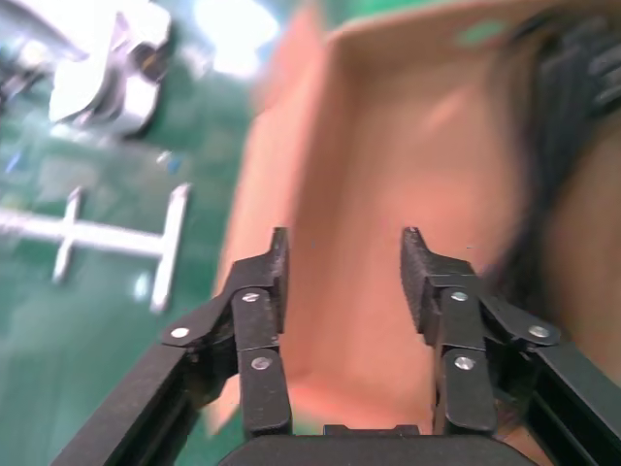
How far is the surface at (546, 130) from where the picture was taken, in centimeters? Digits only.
21.9
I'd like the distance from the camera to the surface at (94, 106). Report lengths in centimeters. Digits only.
192.1
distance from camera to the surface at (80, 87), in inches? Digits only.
78.0
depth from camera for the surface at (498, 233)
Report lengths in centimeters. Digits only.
24.4
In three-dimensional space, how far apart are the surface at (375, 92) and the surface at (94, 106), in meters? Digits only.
1.958
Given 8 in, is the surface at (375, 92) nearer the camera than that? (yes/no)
No.
